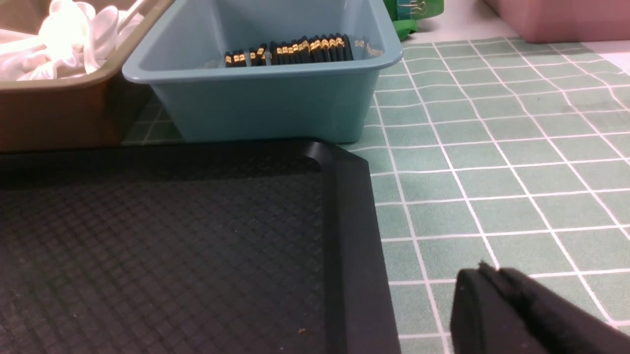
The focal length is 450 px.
How far back from the lens is the black tray at (344, 236)? (in cm) Answer in JSON.
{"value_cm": 29.4}

Find the depth of point (298, 271). (in cm) Answer in JSON.
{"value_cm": 30.2}

distance camera point (41, 65)
(in cm) Answer in JSON.
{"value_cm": 42.5}

